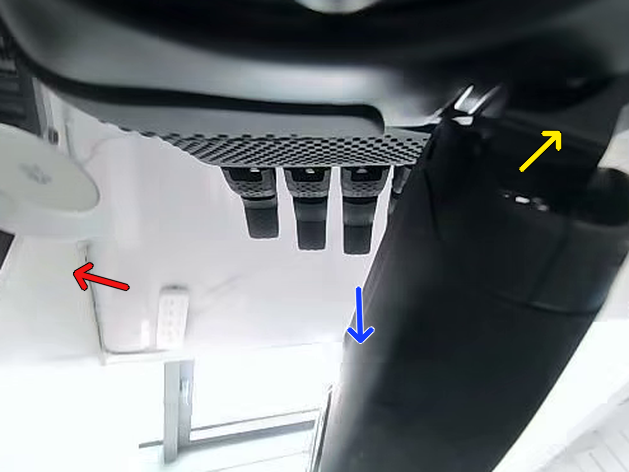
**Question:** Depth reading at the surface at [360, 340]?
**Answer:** Along the camera's viewing axis, the surface at [360, 340] is 0.076 m out.

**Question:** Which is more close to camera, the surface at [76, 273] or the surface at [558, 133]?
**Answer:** Between the surface at [76, 273] and the surface at [558, 133], the one that comes first in depth is the surface at [558, 133].

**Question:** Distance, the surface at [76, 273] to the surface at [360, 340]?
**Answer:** The 3D distance between the surface at [76, 273] and the surface at [360, 340] comes to 0.867 m.

